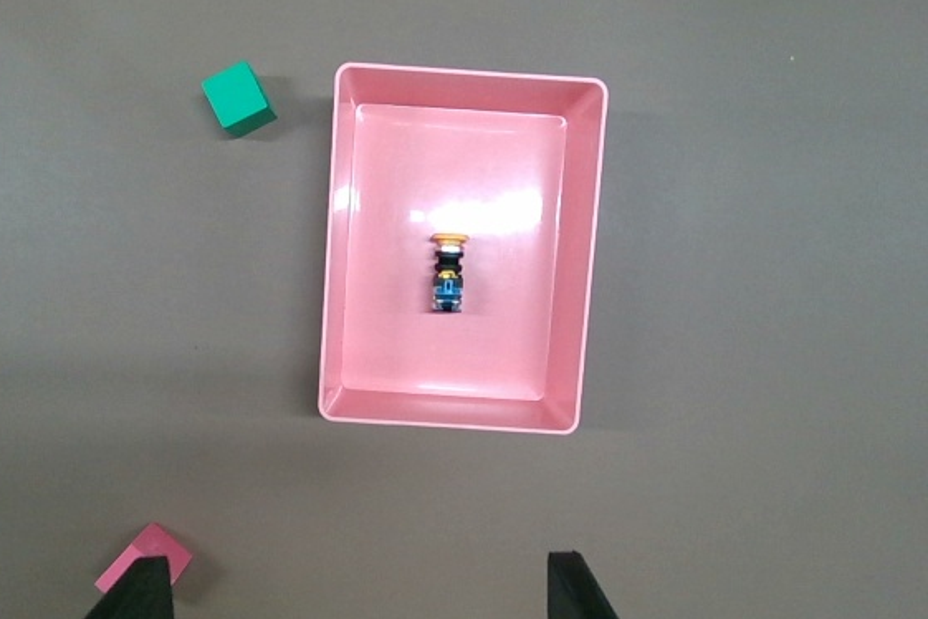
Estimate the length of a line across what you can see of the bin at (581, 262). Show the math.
Real span ≈ 32.8 cm
Edge pixels: (451, 428), (472, 71)
Span in pixels = sqrt((472 - 451)^2 + (428 - 71)^2) = 358 px
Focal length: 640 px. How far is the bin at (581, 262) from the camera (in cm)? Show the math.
Depth = focal length * real span / span in pixels = 640 * 32.8 / 358 = 58.6 cm
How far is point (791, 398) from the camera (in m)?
0.693
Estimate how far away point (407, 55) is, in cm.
65.7
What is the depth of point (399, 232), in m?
0.677
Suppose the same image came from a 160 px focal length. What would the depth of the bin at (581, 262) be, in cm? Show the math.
Depth = focal length * real span / span in pixels = 160 * 32.8 / 358 = 14.7 cm
